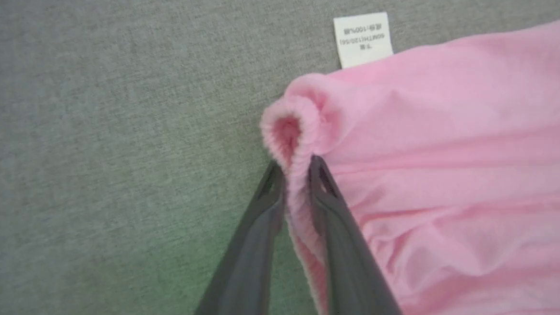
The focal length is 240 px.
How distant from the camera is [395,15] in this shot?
11.1 centimetres

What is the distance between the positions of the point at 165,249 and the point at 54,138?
6.9cm

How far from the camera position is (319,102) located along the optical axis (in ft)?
0.328

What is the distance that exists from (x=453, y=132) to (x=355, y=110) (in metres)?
0.052

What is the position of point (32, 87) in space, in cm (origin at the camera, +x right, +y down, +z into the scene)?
(-11.2, -3.2, 10.3)

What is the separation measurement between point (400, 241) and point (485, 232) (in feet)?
0.149

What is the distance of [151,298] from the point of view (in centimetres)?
10.2

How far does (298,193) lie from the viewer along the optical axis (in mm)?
94

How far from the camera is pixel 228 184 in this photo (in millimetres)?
104

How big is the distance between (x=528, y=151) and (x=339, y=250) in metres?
0.127

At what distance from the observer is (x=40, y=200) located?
0.330ft

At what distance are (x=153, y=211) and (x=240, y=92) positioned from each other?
0.064 m

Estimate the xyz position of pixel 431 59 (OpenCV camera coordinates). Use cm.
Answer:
(7.4, -4.8, 10.8)

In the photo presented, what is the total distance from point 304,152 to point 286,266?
0.170ft

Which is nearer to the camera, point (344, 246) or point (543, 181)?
point (344, 246)

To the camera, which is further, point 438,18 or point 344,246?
point 438,18

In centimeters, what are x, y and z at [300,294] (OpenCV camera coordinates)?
(0.9, 6.1, 10.5)

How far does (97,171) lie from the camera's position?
10.2 centimetres

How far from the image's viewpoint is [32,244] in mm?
100

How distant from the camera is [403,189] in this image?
0.103 m
